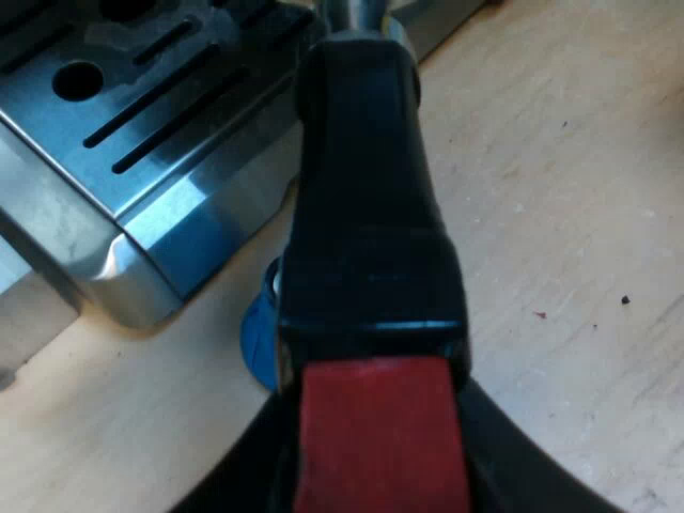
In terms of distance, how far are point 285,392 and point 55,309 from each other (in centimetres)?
19.1

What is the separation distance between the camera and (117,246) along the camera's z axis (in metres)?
0.227

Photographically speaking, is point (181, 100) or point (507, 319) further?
point (507, 319)

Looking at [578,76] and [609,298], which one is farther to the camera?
[578,76]

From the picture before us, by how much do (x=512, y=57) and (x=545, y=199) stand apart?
0.278 ft

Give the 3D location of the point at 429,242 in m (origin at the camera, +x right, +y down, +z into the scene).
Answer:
(0.011, -0.004, 0.091)

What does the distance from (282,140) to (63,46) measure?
93 millimetres

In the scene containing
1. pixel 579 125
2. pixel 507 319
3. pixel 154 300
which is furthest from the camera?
pixel 579 125

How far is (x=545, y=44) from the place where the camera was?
346 mm

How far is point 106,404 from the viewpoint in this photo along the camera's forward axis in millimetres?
260

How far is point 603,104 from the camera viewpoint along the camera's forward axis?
33.3 cm

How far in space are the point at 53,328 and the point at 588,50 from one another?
0.967 feet

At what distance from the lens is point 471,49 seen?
0.342m

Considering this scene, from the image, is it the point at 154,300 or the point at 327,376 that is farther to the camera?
the point at 154,300

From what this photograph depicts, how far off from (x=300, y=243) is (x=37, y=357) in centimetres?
21.5

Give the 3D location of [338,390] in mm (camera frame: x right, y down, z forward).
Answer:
(-2, 15, 80)

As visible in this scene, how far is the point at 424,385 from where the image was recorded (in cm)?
8.2

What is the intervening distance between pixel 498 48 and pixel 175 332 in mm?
220

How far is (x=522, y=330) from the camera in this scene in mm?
283

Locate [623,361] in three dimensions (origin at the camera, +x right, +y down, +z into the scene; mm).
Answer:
(117, 38, 280)

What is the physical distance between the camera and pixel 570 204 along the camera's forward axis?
0.309 metres

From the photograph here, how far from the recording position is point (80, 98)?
0.814 feet

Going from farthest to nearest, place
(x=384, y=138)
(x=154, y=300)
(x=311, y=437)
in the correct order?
(x=154, y=300), (x=384, y=138), (x=311, y=437)
